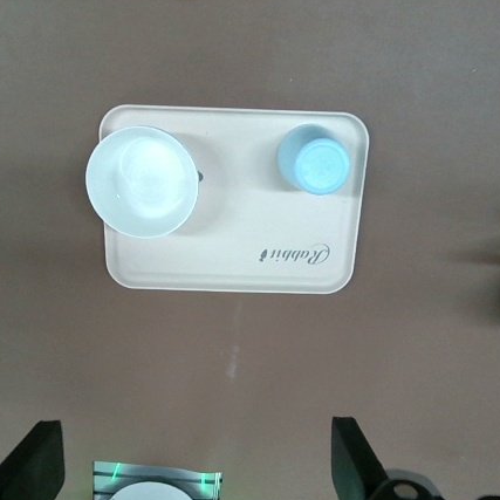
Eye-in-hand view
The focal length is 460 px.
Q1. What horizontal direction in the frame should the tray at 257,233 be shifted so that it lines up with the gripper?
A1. Left.

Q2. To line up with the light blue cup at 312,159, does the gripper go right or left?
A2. Right.

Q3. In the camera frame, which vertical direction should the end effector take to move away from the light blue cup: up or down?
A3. Down.

